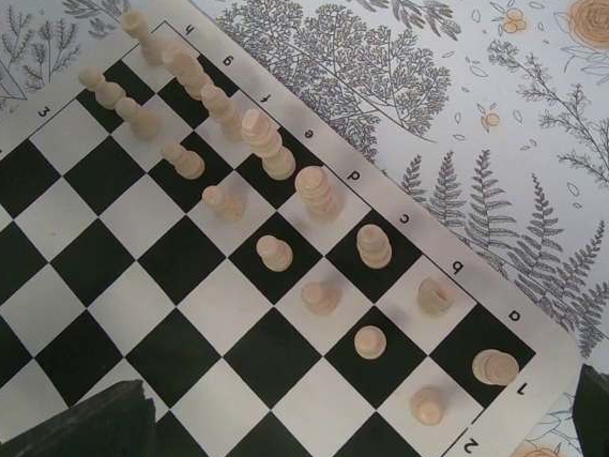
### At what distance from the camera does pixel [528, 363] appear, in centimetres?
Around 21.1 centimeters.

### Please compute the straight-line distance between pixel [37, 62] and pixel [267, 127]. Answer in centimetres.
Around 19.3 centimeters.

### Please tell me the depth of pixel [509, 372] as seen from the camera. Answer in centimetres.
About 18.4 centimeters.

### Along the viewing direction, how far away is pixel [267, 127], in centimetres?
Looks like 22.3 centimeters.

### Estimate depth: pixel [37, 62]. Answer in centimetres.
About 32.3 centimeters from the camera.

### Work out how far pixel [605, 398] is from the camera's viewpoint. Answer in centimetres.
Close to 8.2 centimeters.

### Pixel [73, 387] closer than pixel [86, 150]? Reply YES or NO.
YES.

